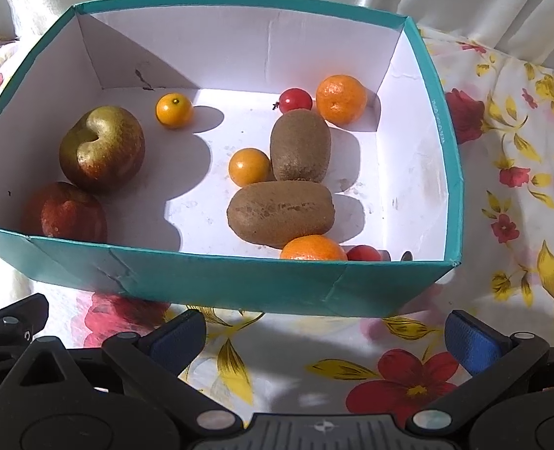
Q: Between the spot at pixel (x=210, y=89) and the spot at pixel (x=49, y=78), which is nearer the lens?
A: the spot at pixel (x=49, y=78)
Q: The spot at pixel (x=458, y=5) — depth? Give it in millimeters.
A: around 353 millimetres
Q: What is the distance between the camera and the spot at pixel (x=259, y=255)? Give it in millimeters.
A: around 266 millimetres
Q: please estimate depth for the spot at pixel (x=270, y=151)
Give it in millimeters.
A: around 280 millimetres
